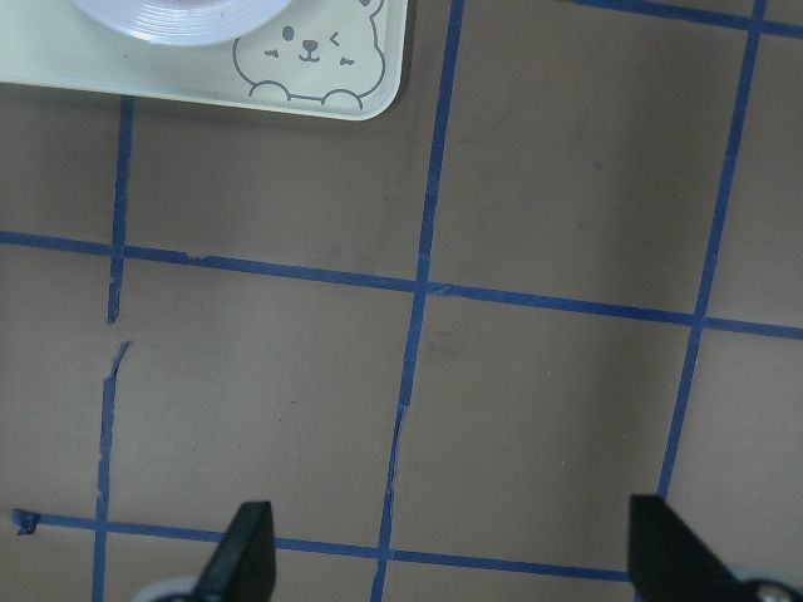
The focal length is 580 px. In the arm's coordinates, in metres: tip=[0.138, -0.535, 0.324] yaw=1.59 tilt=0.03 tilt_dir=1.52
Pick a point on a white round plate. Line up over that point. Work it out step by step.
White round plate: pixel (159, 21)
Spot straight below the gripper: (409, 333)
Gap right in the picture ≈ -0.184 m
Gap up in the picture ≈ 0.246 m
Picture right, in the arm's axes = (cos(yaw), sin(yaw)) = (cos(1.59), sin(1.59)) = (-0.019, 1.000)
Picture up, in the arm's axes = (-sin(yaw), cos(yaw)) = (-1.000, -0.019)
Move = gap right · picture right + gap up · picture up = -0.184 · (-0.019, 1.000) + 0.246 · (-1.000, -0.019) = (-0.243, -0.189) m
Target = tip + move = (0.138, -0.535) + (-0.243, -0.189) = (-0.105, -0.724) m
Length of the move = √((-0.243)² + (-0.189)²) = 0.308 m
Lined up to begin with (within 0.02 m)? 0.308 ≥ 0.02, so no
